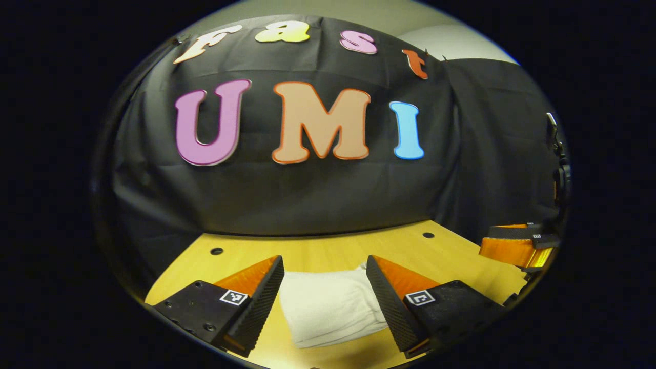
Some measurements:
estimated depth of the spot at [390, 226] (centimetres): 67.8
the spot at [237, 267] to the spot at [248, 219] dist (centimetres): 19.6
range the spot at [334, 127] to the spot at [390, 226] (centimetres): 52.3
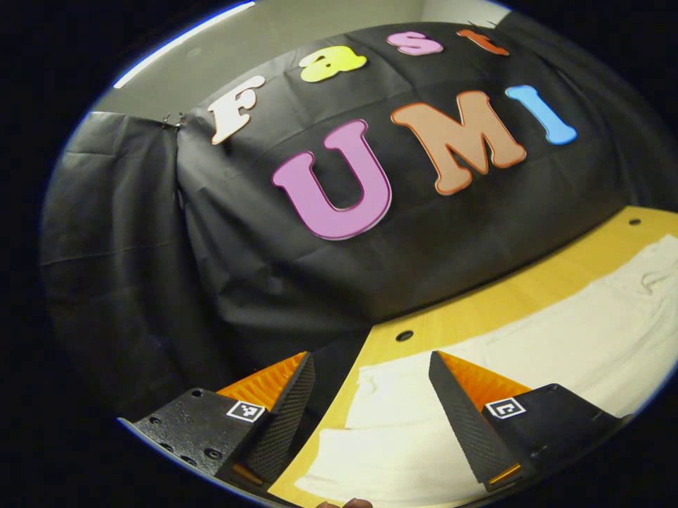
estimated depth of the spot at [353, 204] (centimetres): 55.3
the spot at [448, 118] to the spot at [428, 345] dist (centimetres): 63.1
range the spot at [483, 379] to the spot at [492, 277] (centimetres): 55.6
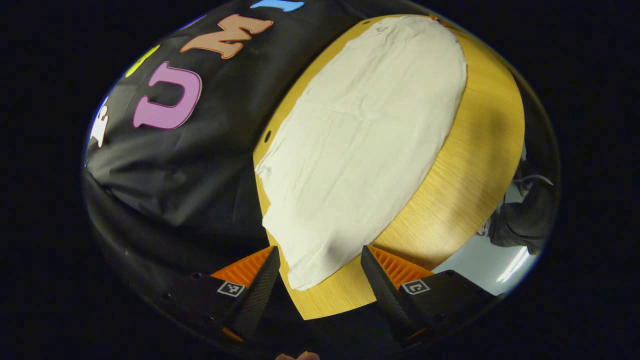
estimated depth of the spot at [194, 245] (centimetres): 43.8
the spot at [194, 245] to the spot at [282, 169] dist (centimetres): 53.2
range the spot at [221, 261] to the spot at [193, 233] (centimetres): 19.7
